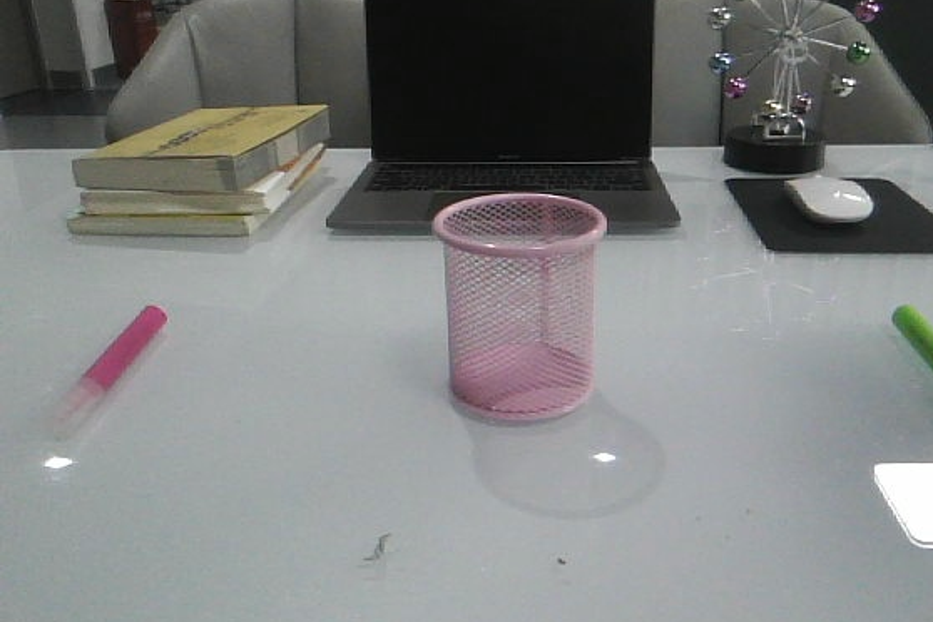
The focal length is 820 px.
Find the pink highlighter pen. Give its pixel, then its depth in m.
(146, 325), 0.512 m
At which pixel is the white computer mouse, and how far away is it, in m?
(825, 198), 0.702 m
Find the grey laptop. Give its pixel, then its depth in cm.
(484, 77), 86.7 cm
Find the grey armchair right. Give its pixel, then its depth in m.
(724, 59), 1.144 m
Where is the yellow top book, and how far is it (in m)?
(206, 154), 0.694 m
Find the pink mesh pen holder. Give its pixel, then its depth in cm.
(522, 266), 39.3 cm
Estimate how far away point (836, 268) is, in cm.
63.0
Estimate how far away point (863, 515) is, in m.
0.365
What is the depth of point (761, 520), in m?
0.363
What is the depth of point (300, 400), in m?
0.458
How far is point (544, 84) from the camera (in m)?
0.866
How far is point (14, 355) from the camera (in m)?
0.508
